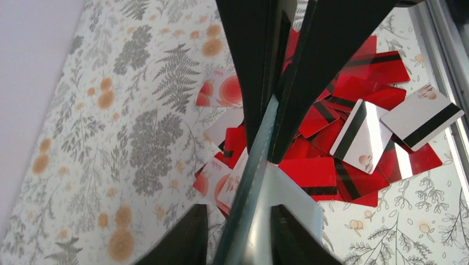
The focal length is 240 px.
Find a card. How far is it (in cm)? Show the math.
Position in the image: (422, 116)
Endpoints: (407, 97), (436, 134)
Size in the image = sqrt((436 - 407)^2 + (134 - 97)^2) = 47 px
Real size: about 5.5 cm
Depth = focal length * real size / size in the image = 240 * 5.5 / 47 = 28.1 cm
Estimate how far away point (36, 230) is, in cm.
41.5
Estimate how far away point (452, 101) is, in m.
0.295
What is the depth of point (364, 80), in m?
0.326
